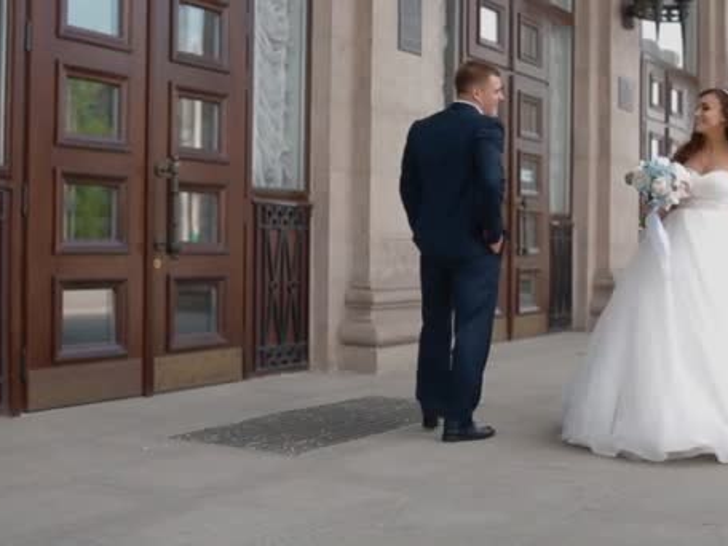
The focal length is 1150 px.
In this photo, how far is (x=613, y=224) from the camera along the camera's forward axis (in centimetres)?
1223

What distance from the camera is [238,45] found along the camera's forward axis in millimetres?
7620

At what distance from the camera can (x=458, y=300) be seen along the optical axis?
221 inches

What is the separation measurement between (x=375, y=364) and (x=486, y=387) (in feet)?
2.73

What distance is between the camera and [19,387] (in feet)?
20.5

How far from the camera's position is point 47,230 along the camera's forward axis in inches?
250

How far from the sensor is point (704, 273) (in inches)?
216

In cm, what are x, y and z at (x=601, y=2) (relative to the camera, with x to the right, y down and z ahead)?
(253, -289, 1218)

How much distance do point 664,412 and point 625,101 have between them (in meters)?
7.83

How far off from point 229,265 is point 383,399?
4.63ft

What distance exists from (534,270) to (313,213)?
3.58 metres

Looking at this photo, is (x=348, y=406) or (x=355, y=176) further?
(x=355, y=176)

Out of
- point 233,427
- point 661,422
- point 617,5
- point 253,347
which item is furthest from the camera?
point 617,5

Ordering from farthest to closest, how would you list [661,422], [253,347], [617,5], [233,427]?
1. [617,5]
2. [253,347]
3. [233,427]
4. [661,422]

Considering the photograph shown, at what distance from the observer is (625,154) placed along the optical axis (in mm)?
12376

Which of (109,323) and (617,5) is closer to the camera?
(109,323)

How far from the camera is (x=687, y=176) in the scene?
570 cm

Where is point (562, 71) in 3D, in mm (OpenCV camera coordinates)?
(2087, -2122, 11998)

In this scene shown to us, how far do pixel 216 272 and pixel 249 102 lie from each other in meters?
1.18

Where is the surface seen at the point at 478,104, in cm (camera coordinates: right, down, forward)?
(57, -84, 569)

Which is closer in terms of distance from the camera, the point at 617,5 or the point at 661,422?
the point at 661,422

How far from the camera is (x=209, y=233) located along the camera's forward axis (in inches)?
294

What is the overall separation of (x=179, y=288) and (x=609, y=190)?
20.5 feet
